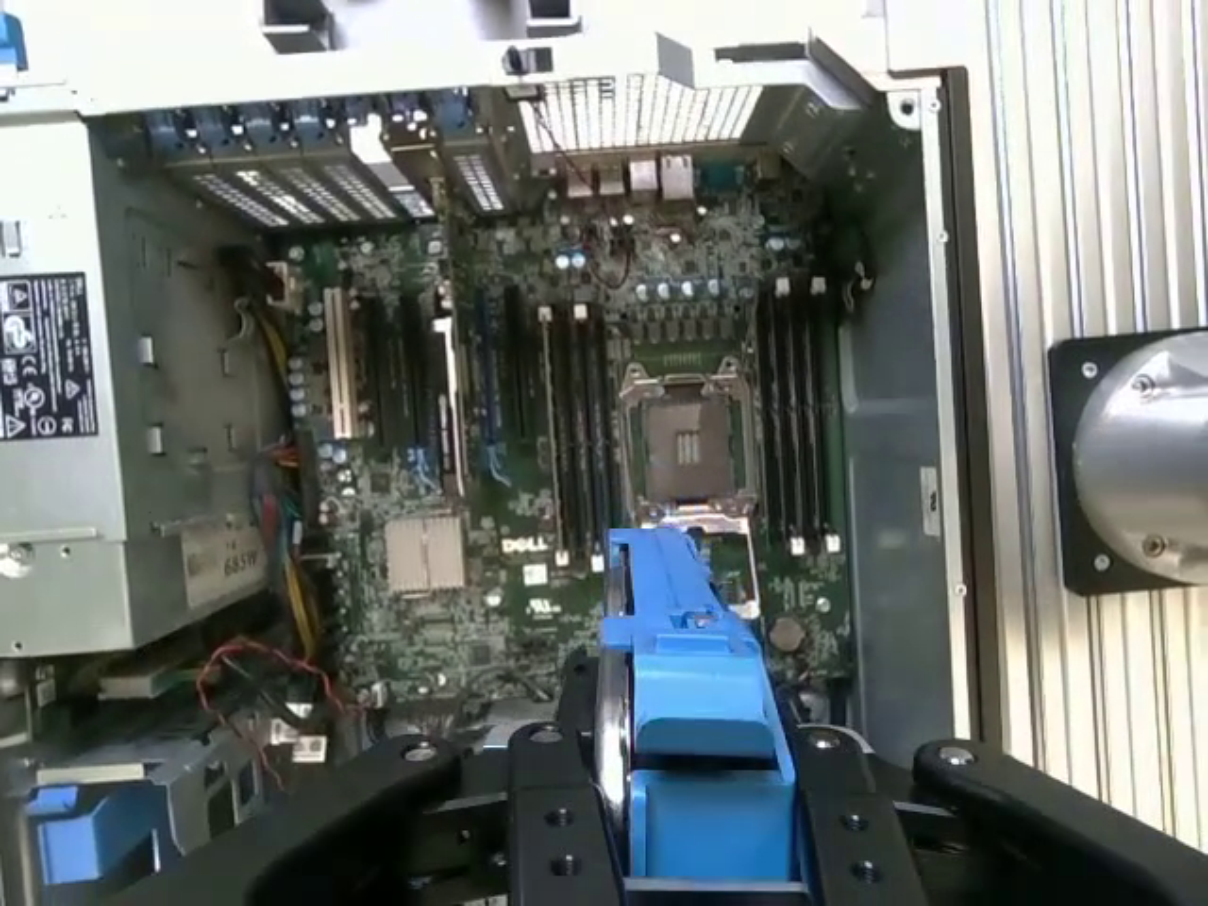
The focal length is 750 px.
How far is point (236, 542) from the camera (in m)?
0.39
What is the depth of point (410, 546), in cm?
44.3
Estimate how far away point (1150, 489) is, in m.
0.42
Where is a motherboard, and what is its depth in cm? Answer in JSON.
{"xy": [535, 382], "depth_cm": 44.1}
